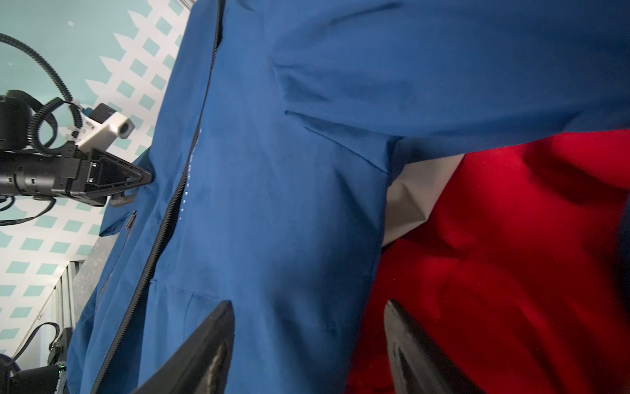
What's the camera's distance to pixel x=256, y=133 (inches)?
6 in
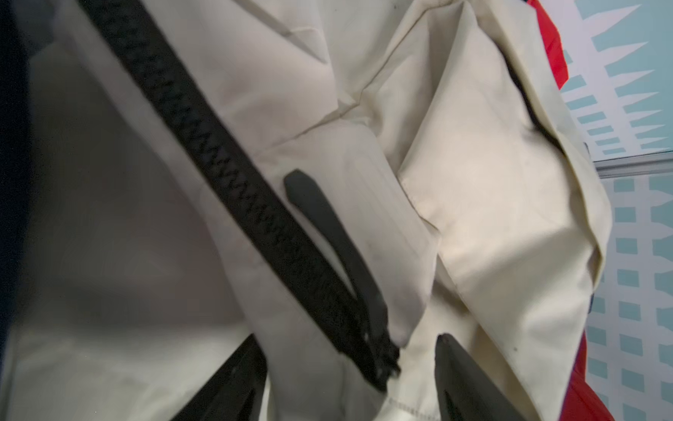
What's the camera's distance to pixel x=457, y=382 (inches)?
3 in
